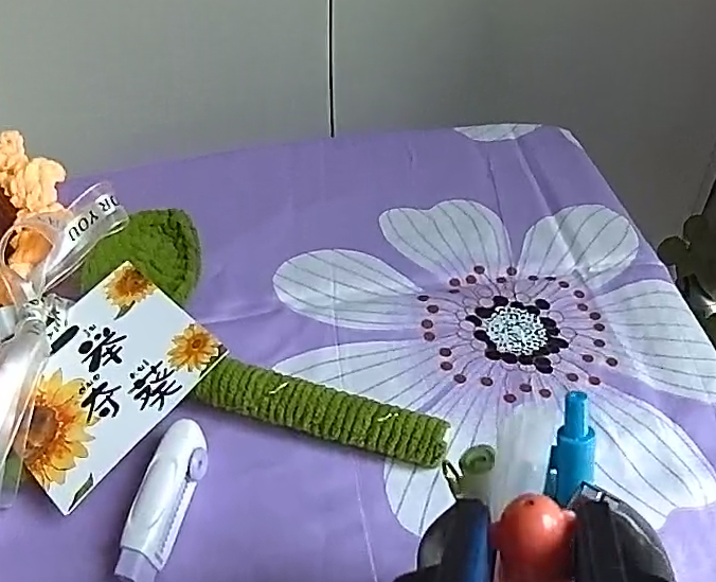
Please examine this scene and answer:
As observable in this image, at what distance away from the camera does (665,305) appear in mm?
343

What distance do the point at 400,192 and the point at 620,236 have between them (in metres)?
0.148

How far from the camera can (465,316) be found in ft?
1.135

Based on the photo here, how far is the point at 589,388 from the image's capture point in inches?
12.23

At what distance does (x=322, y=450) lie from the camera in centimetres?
29.4

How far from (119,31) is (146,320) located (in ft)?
1.338

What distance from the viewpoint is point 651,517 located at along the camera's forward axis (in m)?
0.255

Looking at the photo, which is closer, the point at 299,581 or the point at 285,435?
the point at 299,581

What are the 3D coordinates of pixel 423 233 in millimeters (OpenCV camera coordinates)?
(39, -35, 399)

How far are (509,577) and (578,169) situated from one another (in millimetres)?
383

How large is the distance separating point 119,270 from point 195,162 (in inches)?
6.28

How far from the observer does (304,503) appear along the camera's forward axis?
27.5cm

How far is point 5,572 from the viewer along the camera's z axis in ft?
0.831

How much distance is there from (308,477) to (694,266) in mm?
506

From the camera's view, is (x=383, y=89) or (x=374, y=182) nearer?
(x=374, y=182)

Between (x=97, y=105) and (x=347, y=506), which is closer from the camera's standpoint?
(x=347, y=506)

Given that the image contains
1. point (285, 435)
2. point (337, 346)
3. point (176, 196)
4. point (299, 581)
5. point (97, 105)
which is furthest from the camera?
point (97, 105)

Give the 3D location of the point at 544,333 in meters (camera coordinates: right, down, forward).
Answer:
(0.100, 0.022, 0.337)

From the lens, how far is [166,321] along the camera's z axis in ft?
1.022

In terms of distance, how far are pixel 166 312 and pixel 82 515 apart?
0.106 metres

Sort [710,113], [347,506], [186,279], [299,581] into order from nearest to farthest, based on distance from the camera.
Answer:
[299,581], [347,506], [186,279], [710,113]

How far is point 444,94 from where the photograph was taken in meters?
0.701

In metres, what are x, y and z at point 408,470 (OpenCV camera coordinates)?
(0.021, 0.080, 0.284)
